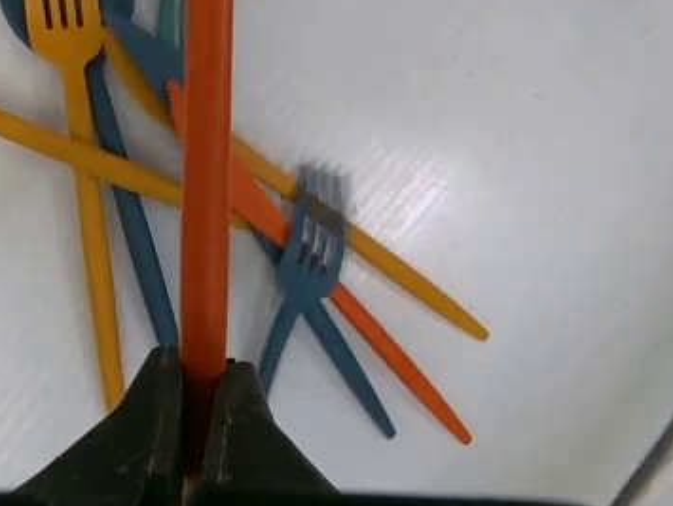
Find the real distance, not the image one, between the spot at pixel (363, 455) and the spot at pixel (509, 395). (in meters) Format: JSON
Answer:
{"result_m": 0.070}
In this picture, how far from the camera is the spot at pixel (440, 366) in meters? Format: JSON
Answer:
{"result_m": 0.305}
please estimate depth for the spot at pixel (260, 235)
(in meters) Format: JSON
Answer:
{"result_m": 0.263}
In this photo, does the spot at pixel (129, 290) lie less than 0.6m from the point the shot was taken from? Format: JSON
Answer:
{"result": true}
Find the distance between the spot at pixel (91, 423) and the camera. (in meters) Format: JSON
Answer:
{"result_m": 0.245}
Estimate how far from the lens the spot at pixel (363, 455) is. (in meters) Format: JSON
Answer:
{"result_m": 0.293}
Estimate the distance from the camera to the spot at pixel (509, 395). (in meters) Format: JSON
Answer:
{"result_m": 0.321}
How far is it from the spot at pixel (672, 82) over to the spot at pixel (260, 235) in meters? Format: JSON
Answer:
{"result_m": 0.198}
